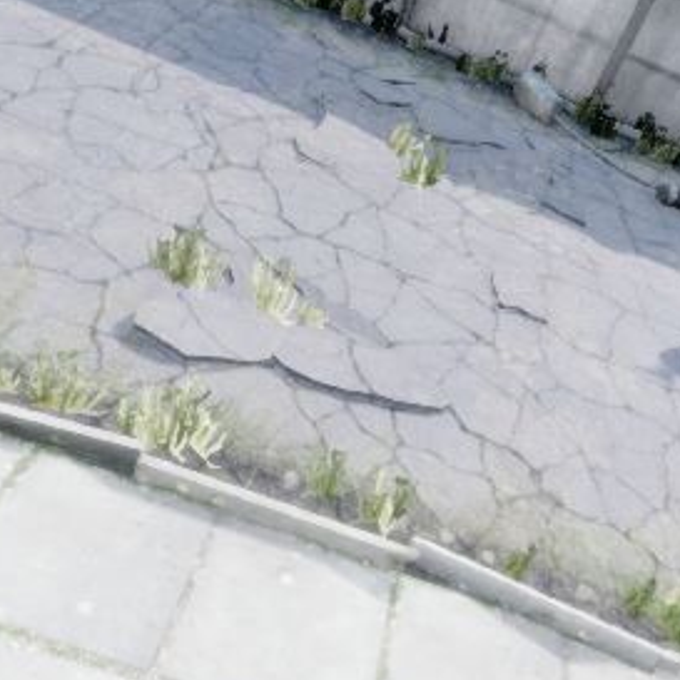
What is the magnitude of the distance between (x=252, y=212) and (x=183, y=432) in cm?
274

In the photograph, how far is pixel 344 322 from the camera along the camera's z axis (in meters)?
5.86

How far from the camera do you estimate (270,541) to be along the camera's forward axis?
4.18 m

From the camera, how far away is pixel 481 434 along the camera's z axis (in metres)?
5.36

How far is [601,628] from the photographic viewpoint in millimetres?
4126

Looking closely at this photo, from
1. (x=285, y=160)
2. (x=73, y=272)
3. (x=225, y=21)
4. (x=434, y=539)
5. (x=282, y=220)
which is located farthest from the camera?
(x=225, y=21)

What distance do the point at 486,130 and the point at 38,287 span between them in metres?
6.33

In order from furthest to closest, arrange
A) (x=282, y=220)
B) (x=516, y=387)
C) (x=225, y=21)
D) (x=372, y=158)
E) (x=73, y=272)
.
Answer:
(x=225, y=21) → (x=372, y=158) → (x=282, y=220) → (x=516, y=387) → (x=73, y=272)

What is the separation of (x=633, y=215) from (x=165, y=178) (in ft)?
18.2

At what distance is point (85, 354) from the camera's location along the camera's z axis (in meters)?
4.86

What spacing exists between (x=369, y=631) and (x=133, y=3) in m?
7.81

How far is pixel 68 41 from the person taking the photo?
26.4 ft

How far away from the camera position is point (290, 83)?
901 cm

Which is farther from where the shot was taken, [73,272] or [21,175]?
[21,175]

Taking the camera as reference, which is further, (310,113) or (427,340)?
(310,113)

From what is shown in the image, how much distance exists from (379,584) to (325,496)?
0.61 meters

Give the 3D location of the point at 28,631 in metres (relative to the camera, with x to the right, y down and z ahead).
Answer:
(-1.31, 1.26, 3.48)

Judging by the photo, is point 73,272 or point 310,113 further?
point 310,113

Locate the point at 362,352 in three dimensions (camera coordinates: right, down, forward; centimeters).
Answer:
(18, 10, 564)

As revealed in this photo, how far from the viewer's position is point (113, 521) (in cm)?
402

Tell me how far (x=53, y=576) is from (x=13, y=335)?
65.5 inches

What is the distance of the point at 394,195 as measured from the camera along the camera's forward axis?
7.72 m

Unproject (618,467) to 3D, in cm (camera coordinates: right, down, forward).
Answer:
(202, 92, 553)
